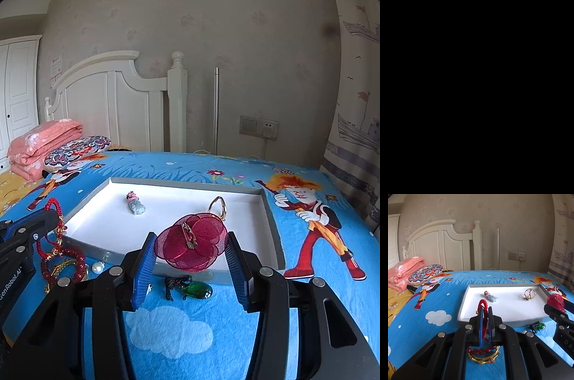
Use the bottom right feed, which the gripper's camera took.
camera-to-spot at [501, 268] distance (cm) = 87.2
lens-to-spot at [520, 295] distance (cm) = 29.1
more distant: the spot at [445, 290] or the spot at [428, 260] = spot at [428, 260]
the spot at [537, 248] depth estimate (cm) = 67.7
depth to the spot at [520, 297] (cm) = 28.2
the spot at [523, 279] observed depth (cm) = 42.8
